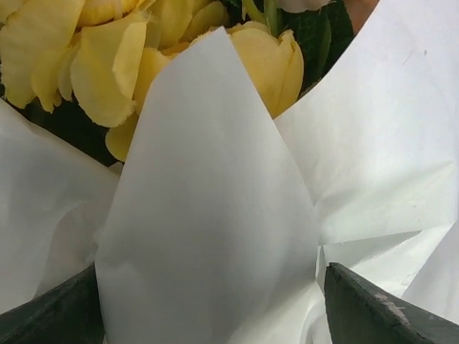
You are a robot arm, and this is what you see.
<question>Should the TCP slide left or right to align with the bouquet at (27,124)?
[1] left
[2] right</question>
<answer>1</answer>
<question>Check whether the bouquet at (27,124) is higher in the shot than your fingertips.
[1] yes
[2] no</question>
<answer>1</answer>
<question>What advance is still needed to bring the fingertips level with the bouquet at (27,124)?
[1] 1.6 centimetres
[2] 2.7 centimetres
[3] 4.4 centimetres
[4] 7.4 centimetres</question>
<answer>1</answer>
